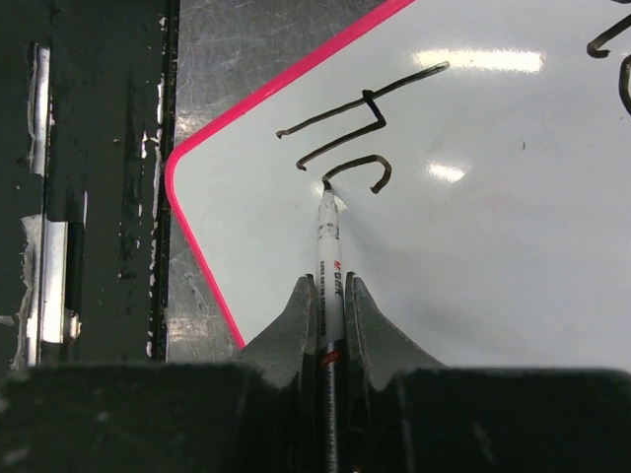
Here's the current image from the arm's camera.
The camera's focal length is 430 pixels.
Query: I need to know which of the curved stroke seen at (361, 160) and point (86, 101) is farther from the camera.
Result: Point (86, 101) sits farther back.
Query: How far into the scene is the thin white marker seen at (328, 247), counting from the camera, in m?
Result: Approximately 0.157 metres.
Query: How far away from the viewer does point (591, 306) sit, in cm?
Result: That's 14.7 centimetres.
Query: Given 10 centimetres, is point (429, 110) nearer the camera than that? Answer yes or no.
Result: No.
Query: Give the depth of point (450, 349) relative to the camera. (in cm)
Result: 18.0 centimetres from the camera.
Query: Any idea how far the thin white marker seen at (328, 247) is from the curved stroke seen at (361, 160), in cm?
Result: I'd say 4.3 centimetres.
